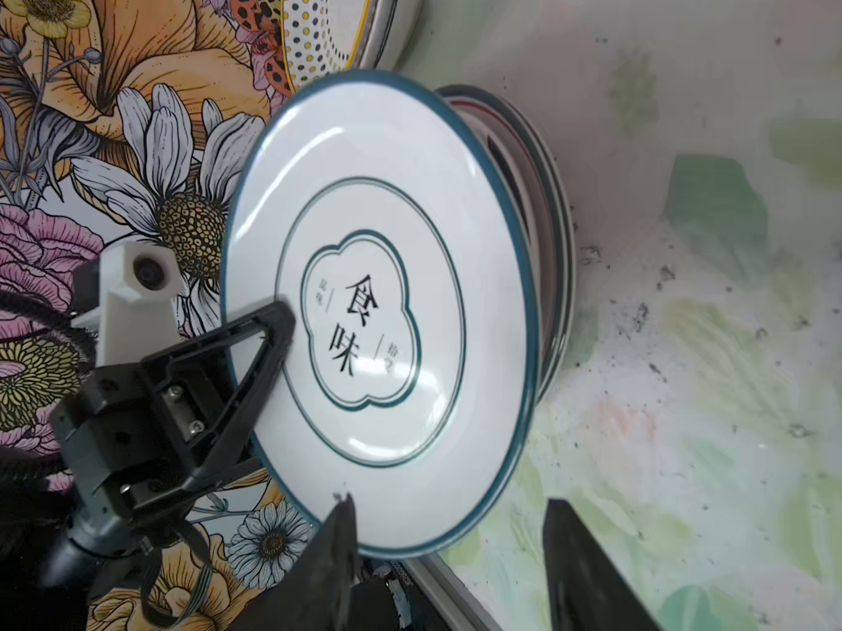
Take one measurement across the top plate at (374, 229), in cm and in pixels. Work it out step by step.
True size ≈ 16.8 cm
Opposite edges: (321, 80), (445, 544)
Apparent size = √((445 - 321)² + (544 - 80)²) = 480 px
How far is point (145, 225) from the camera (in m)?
0.495
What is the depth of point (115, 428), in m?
0.184
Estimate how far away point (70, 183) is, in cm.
45.4
